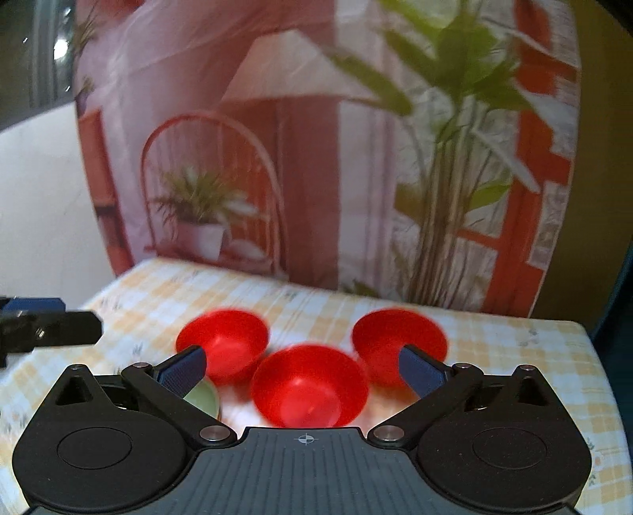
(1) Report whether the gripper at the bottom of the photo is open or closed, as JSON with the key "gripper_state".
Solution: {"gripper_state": "open"}
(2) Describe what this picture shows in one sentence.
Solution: A black robotic gripper faces three red bowls and a partly hidden pale green item on a table with a yellow and white checked cloth, in front of a backdrop printed with a chair, a lamp and plants.
(3) Which has the larger depth value, point (325, 386) or point (245, 65)? Answer in a sentence.
Solution: When point (325, 386) and point (245, 65) are compared by camera distance, the farther is point (245, 65).
(4) Please report the distance between the lens and the printed backdrop @ (316, 158). Answer in a sentence.
Solution: In this image, the depth of the printed backdrop @ (316, 158) is roughly 18.9 inches.
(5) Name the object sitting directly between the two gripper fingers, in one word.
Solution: Bowl
